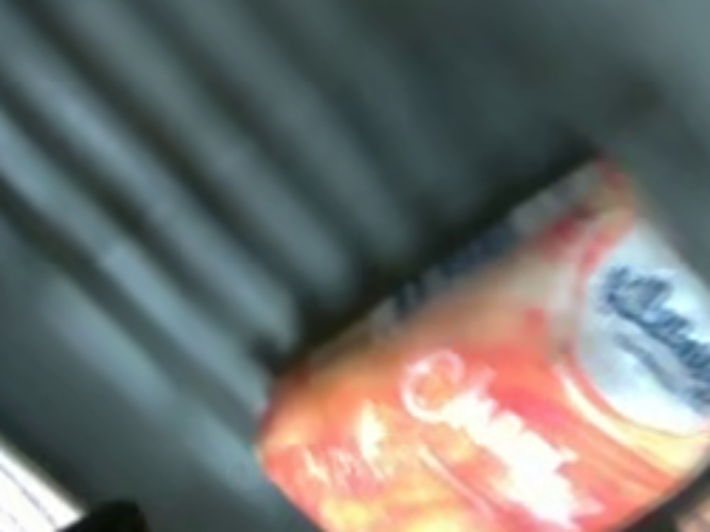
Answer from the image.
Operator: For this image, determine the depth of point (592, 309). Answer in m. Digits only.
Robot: 0.141
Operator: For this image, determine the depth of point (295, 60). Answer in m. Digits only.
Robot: 0.153
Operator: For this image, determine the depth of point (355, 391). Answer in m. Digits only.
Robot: 0.152
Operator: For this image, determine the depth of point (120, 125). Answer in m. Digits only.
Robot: 0.160
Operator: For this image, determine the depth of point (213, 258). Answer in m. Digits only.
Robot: 0.166
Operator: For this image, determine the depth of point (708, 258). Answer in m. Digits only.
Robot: 0.156
